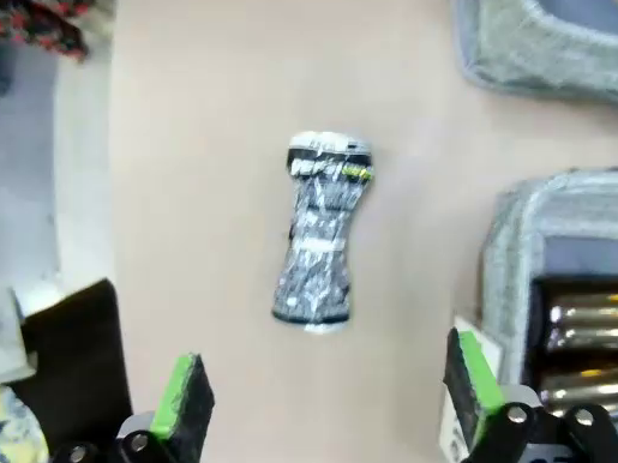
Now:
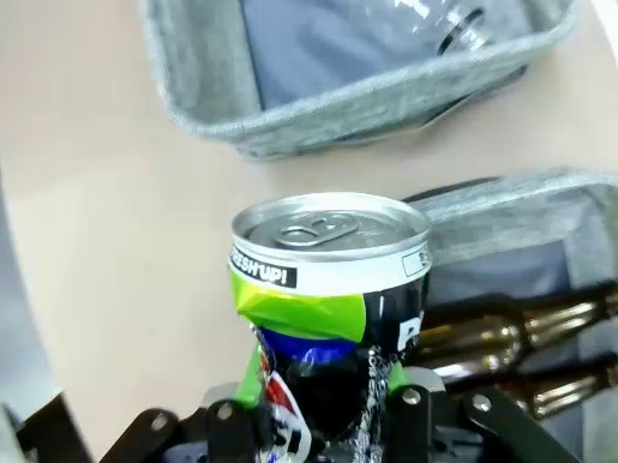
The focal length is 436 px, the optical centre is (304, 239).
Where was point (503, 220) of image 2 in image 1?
out of view
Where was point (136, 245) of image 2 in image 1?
[297, 133]
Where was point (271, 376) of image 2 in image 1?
moved
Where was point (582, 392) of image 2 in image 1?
out of view
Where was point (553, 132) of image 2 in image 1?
out of view
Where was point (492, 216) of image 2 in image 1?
out of view
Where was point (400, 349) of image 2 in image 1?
on the gripper
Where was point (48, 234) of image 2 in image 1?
[169, 97]
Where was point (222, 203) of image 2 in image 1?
[424, 115]
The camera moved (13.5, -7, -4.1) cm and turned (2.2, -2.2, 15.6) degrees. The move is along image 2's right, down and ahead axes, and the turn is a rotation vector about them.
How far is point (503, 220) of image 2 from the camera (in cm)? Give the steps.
Match in image 1: out of view, so can't triangulate
Depth ≈ 26.9 cm
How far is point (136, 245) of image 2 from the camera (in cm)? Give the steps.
Match in image 1: (297, 133)
Lens distortion: too large to triangulate
Depth ≈ 36.3 cm
